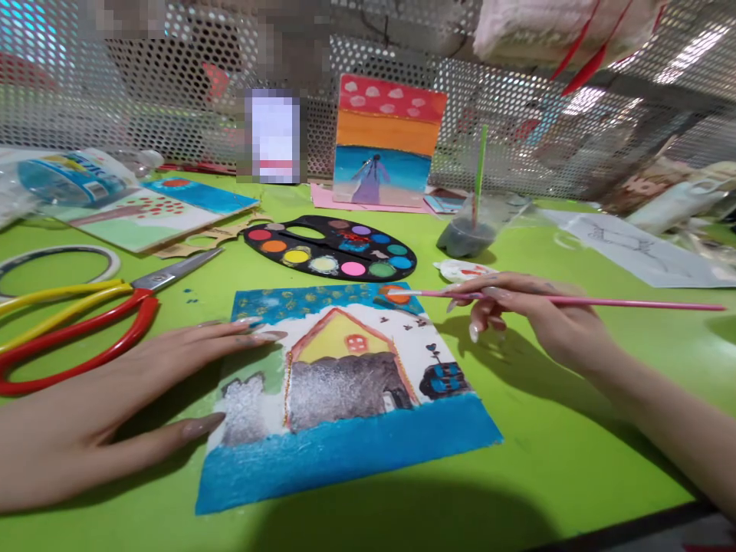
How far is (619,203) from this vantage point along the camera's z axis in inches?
25.21

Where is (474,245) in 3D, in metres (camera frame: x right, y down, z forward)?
(0.143, -0.055, 0.338)

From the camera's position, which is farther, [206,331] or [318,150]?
[318,150]

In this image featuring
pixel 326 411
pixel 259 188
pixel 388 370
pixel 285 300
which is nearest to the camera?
pixel 326 411

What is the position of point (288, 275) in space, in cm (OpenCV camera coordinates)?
(-8.5, -0.2, 25.2)

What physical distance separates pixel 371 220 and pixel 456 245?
138 mm

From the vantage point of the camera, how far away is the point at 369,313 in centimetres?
23.2

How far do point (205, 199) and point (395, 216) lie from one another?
0.292 meters

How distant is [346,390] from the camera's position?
0.171 m

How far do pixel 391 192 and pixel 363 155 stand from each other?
0.090 meters

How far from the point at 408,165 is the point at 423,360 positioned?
0.410 meters

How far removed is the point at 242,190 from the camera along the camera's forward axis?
1.290 feet

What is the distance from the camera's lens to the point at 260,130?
1.379 ft

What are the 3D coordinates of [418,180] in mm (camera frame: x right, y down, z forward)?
(90, -227, 438)

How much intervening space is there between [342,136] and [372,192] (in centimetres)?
11.9

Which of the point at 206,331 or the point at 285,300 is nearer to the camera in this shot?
the point at 206,331

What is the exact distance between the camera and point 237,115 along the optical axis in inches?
14.97

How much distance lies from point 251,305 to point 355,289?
10.3 cm

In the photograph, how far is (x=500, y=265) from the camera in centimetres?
36.5

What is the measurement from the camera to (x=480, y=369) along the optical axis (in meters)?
0.214

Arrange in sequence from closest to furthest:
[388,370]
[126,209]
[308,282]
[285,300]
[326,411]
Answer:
[326,411]
[388,370]
[285,300]
[308,282]
[126,209]

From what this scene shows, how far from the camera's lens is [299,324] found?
20.5 cm

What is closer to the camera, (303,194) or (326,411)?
(326,411)
